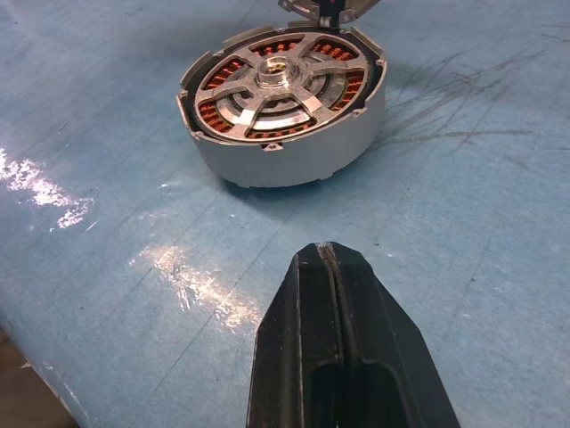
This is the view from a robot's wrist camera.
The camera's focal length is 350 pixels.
Is the distance from the camera to pixel column 323, row 203 greater than the distance to pixel column 90, row 152? (Y/N)
=> N.
Can you tell if pixel column 442, row 314 is closer to the camera than the spoked rotor at column 282, row 81? (Y/N)
=> Y.
Distance from camera to pixel column 207, row 392: does it exceed 20 centimetres? (Y/N)
=> N.
What's the distance to pixel column 184, row 404 from the camera position?
=> 11.6 centimetres.
